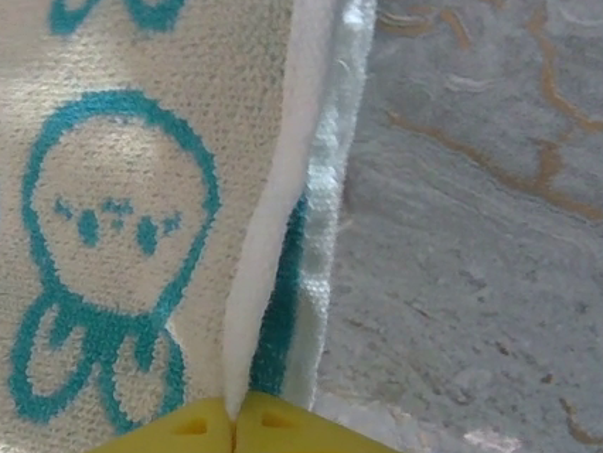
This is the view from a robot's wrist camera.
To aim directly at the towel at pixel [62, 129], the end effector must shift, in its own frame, up.
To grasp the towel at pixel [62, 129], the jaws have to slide left.
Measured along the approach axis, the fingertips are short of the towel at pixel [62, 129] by 0.04 m.
